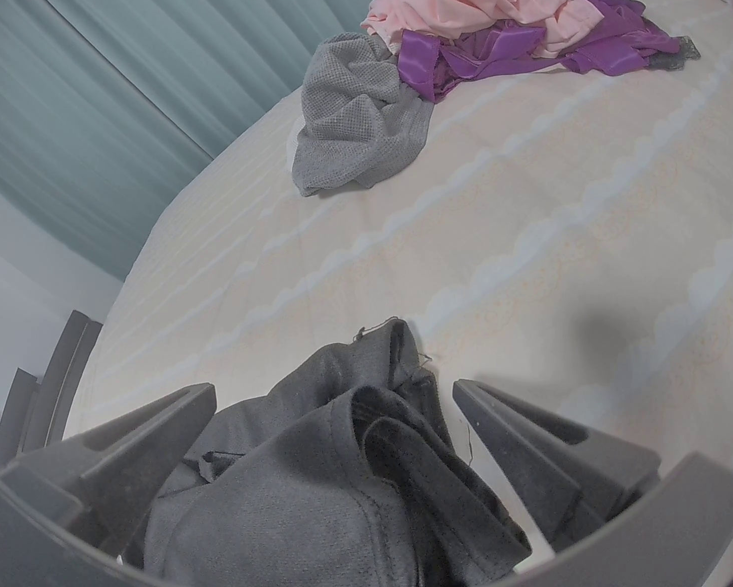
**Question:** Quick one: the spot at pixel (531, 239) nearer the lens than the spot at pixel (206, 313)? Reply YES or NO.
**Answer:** YES

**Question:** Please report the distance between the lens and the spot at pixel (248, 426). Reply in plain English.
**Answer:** It's roughly 0.147 m from the lens.

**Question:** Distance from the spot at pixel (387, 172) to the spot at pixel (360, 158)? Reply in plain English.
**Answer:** ~0.026 m

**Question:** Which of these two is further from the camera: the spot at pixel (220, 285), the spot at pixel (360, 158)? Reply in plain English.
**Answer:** My answer is the spot at pixel (220, 285).

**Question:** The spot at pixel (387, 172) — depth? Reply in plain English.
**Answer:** Close to 0.209 m.

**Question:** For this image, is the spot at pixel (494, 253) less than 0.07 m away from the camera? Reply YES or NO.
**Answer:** NO

